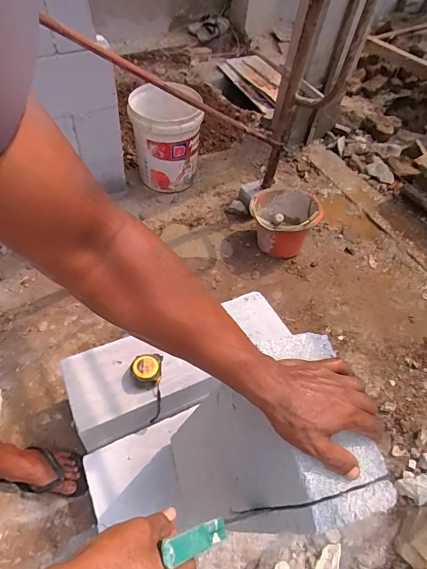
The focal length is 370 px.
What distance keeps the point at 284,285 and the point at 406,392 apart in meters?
0.572

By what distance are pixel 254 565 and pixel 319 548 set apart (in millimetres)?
170

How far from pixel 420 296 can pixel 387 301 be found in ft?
0.630

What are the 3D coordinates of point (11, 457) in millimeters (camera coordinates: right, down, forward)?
(-497, 425, 913)

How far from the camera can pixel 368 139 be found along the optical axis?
2.272 meters

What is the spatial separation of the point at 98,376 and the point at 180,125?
1.109 metres

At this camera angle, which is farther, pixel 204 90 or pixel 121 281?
pixel 204 90

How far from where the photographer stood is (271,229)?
4.655 ft

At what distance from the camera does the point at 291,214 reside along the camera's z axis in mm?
1637

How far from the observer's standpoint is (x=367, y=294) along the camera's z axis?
1522 mm

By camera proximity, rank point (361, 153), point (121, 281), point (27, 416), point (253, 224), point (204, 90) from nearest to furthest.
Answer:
point (121, 281), point (27, 416), point (253, 224), point (361, 153), point (204, 90)

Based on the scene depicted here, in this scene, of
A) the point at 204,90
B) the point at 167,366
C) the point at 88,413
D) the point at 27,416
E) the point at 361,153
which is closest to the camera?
the point at 88,413

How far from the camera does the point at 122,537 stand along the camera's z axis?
31.4 cm

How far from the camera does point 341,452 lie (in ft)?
1.219

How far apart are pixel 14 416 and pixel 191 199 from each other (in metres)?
1.212

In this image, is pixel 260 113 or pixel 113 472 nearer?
pixel 113 472

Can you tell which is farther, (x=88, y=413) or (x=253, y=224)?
(x=253, y=224)

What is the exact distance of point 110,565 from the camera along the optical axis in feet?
0.960

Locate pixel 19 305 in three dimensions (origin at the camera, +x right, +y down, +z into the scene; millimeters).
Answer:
(-728, 77, 1393)

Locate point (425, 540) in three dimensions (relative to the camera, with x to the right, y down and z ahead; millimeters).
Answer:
(504, 608, 882)

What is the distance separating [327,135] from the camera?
7.331 ft

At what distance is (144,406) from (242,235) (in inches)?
41.10

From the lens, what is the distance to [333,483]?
0.379 meters
